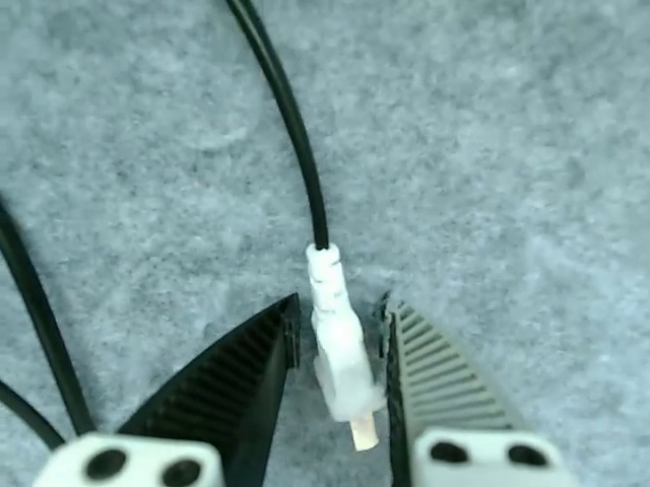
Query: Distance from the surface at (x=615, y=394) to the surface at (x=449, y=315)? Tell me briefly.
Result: That's roughly 65 mm.
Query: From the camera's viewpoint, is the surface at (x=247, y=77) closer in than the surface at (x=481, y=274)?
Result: yep
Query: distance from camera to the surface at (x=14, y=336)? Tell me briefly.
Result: Depth: 147 mm.
